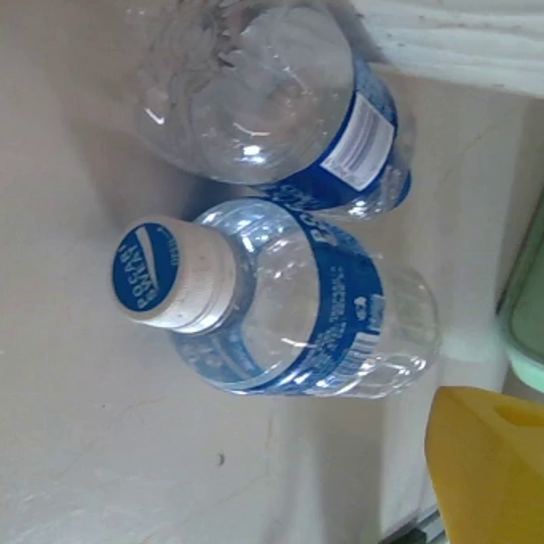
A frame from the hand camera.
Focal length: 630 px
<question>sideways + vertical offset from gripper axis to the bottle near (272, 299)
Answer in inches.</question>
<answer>Right by 0.9 inches and down by 1.4 inches</answer>
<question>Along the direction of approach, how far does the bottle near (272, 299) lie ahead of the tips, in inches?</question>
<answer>3.1 inches</answer>
